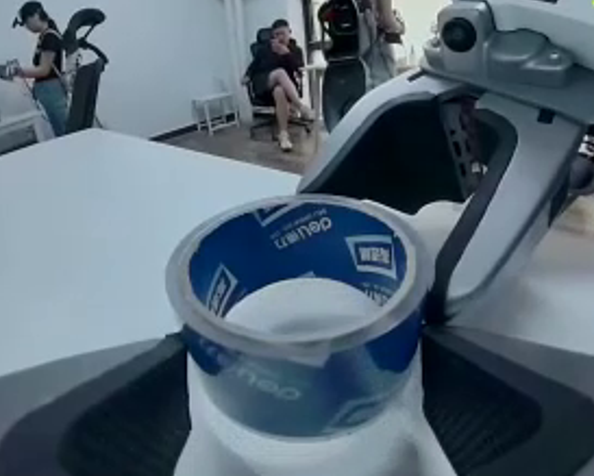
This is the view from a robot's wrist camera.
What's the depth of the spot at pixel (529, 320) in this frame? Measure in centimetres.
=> It's roughly 14.9 cm from the lens.
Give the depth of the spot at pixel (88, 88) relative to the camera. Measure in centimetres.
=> Close to 101.6 cm.
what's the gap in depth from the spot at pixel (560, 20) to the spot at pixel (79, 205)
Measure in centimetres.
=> Depth difference is 24.1 cm.
